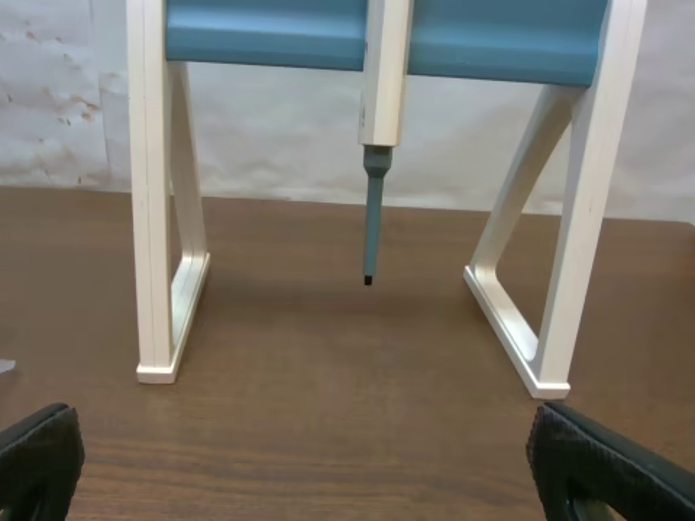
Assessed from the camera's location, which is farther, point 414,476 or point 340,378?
point 340,378

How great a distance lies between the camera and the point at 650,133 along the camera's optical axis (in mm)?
654

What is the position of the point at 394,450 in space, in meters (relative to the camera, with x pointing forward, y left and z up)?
(0.304, -0.029, -0.121)

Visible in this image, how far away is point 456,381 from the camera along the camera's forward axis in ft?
1.204

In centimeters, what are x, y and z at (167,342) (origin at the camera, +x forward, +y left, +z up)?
(31.9, 12.5, -5.7)

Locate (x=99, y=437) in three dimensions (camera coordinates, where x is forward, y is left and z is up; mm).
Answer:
(282, 156, -111)

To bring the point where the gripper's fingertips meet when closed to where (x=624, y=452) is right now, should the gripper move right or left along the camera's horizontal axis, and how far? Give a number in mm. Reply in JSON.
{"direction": "right", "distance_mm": 51}

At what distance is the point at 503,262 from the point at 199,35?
0.396m

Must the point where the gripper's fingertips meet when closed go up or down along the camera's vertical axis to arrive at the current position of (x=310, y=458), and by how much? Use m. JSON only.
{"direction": "down", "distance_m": 0.091}

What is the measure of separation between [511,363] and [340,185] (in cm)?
32.8

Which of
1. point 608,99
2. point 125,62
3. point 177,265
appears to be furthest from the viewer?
point 125,62

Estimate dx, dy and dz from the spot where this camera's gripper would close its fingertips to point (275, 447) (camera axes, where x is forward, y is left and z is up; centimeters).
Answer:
(19.5, 3.6, -8.7)

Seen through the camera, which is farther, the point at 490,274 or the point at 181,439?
the point at 490,274

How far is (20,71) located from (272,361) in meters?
0.468

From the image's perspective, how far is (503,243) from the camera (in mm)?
446

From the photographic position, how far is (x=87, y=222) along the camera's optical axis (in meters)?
0.516

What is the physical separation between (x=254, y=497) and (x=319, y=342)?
5.66 inches

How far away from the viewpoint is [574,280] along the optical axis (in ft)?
1.070

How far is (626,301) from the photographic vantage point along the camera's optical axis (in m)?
0.494

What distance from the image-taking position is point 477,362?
1.274 ft

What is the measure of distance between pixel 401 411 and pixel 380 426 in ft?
0.072

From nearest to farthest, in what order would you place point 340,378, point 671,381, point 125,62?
point 340,378 < point 671,381 < point 125,62

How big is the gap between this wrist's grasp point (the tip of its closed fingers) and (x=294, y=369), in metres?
0.265

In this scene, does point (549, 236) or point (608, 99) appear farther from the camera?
point (549, 236)

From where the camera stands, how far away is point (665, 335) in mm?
451

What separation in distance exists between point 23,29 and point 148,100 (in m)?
0.375

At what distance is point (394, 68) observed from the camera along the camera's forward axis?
27.3 cm
